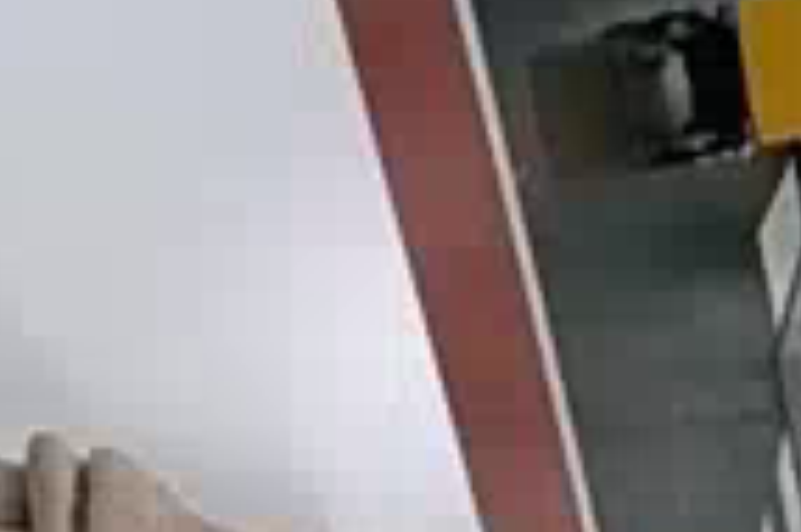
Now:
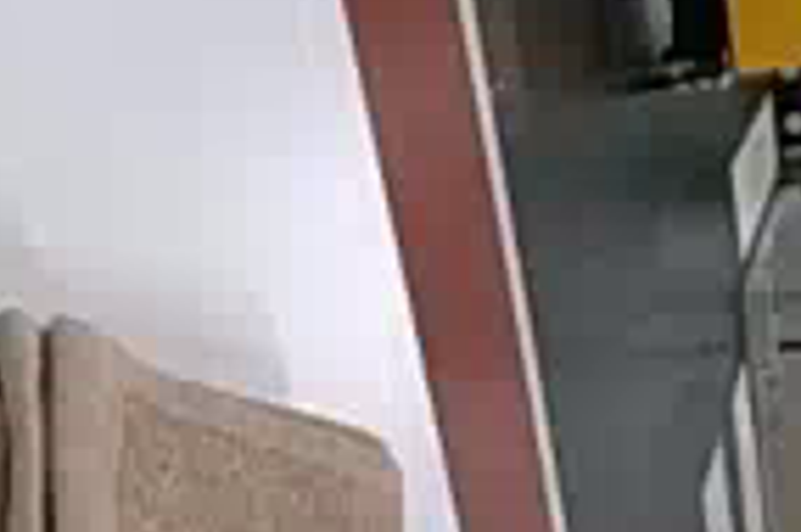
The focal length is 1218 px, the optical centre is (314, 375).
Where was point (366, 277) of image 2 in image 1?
[411, 420]
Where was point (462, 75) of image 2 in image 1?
[484, 161]
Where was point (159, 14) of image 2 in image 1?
[179, 168]
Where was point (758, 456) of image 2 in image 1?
out of view
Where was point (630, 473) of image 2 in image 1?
out of view
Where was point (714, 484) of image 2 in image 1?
out of view
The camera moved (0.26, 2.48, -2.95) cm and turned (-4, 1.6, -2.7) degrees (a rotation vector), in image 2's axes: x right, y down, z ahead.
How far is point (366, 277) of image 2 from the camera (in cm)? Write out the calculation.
Same point in image 1: (411, 420)
Lens distortion: small
Corrected for the turn = (411, 420) rotated by (4, -1.6, 2.7) degrees = (377, 339)
Shift in y = 339 − 277 = 62 px
Pixels from centre = 339 − 375 = -36 px
Depth = (focal length × move down − pixels from centre × move ahead) ÷ shift = (1218 × 2.48 − (-36) × (-2.95)) ÷ 62 = (3020.64 − 106.2) ÷ 62 = 2914.44 ÷ 62 = 47.0 cm
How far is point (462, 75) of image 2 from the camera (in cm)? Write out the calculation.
Same point in image 1: (484, 161)
Lens distortion: small
Corrected for the turn = (484, 161) rotated by (4, -1.6, 2.7) degrees = (464, 81)
Shift in y = 81 − 75 = 6 px, too small to triangulate
Estimated depth ≈ 304.3 cm
